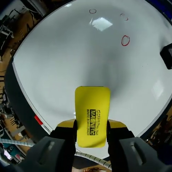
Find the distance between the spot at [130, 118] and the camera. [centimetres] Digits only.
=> 16.9
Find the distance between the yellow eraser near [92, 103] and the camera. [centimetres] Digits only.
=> 9.3
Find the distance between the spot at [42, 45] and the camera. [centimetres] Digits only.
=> 19.0
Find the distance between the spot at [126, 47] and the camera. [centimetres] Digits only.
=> 16.1
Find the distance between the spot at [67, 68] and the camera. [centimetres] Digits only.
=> 18.3
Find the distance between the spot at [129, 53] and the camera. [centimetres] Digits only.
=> 16.1
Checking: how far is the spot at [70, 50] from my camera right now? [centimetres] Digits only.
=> 17.9
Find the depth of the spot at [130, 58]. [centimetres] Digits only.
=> 16.2
